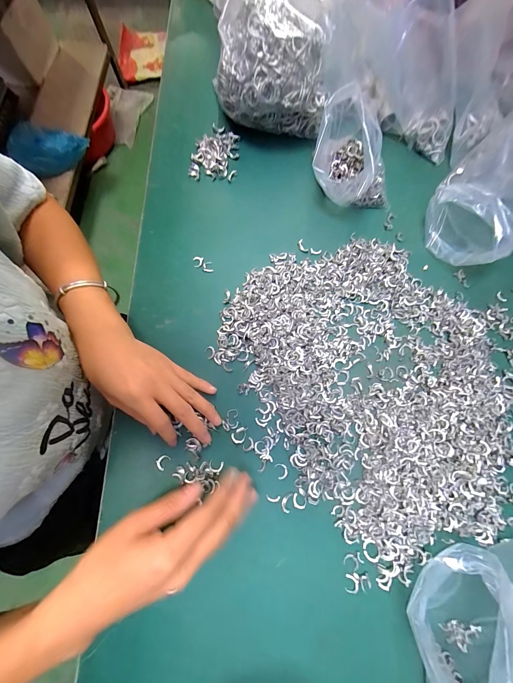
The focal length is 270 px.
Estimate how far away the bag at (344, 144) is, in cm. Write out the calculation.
Edge pixels: (352, 82), (359, 207)
True span ~ 16.4 cm
Span in pixels = sqrt((359 - 352)**2 + (207 - 82)**2) = 125 px
Distance from the camera = focal length * true span / span in pixels = 270 * 16.4 / 125 = 35.4 cm
